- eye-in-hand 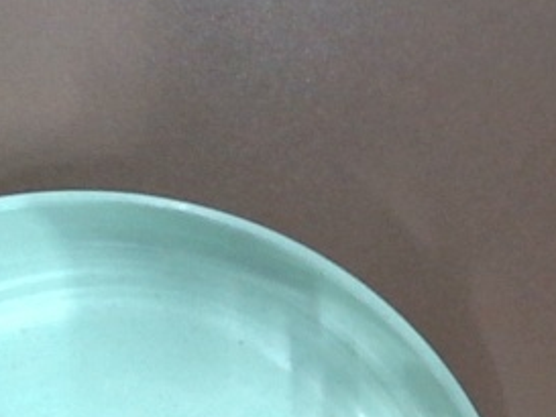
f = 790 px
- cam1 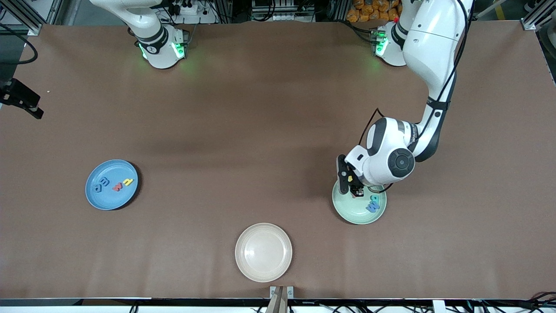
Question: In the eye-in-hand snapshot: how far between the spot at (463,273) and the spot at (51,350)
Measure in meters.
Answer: 0.102

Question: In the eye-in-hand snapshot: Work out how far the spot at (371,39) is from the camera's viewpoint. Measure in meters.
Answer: 0.201

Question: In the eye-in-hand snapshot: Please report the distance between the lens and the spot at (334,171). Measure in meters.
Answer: 0.201

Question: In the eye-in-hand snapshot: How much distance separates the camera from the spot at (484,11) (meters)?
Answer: 0.200

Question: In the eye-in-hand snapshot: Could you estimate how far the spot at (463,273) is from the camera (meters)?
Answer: 0.199

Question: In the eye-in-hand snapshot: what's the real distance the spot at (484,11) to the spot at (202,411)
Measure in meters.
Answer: 0.124

